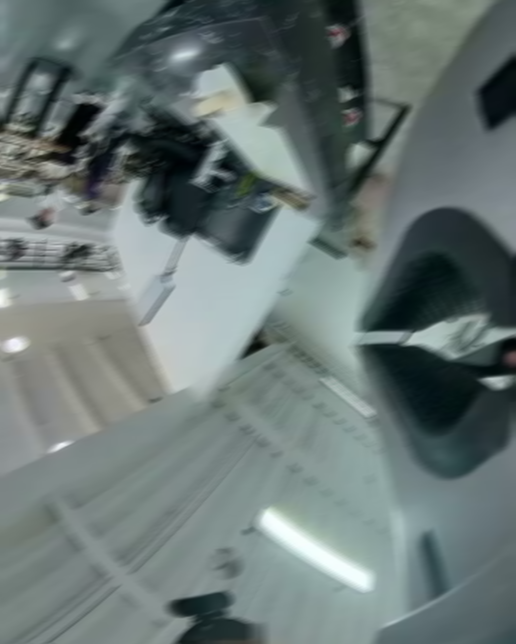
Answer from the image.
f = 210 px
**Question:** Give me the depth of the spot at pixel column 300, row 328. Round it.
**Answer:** Somewhere near 5.5 m.

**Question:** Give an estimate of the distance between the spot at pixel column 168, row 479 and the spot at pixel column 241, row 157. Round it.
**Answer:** I get 2.3 m.

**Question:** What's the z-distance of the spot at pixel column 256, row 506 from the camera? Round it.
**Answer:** Close to 1.5 m.

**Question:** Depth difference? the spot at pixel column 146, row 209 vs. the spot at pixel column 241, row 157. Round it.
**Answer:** Roughly 1.4 m farther from the camera.

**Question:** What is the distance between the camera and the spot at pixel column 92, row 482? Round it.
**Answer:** I'd say 1.0 m.

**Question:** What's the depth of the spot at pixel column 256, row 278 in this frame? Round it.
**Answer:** I'd estimate 1.8 m.

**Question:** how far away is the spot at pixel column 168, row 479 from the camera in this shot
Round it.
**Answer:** I'd say 1.5 m.

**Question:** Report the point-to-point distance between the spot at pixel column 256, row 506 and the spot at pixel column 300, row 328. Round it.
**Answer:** Close to 4.4 m.

